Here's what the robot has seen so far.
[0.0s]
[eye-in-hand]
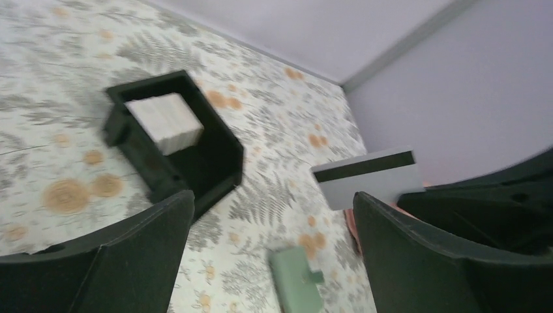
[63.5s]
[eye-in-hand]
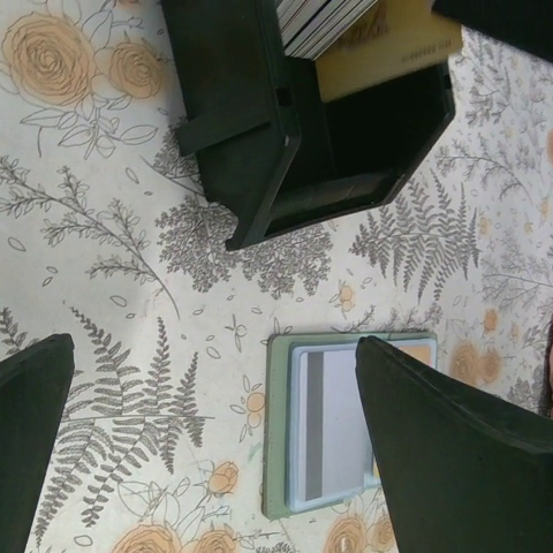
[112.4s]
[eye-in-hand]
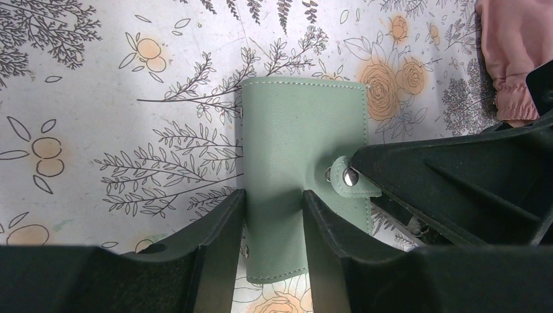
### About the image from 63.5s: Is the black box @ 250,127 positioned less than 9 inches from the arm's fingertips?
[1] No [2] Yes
[2] Yes

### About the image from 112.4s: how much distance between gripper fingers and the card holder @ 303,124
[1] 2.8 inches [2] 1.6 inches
[2] 1.6 inches

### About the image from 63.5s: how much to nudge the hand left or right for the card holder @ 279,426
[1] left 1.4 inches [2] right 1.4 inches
[2] right 1.4 inches

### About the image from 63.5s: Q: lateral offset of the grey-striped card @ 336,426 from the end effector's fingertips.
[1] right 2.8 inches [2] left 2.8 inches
[1] right 2.8 inches

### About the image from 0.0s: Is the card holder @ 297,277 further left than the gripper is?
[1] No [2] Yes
[1] No

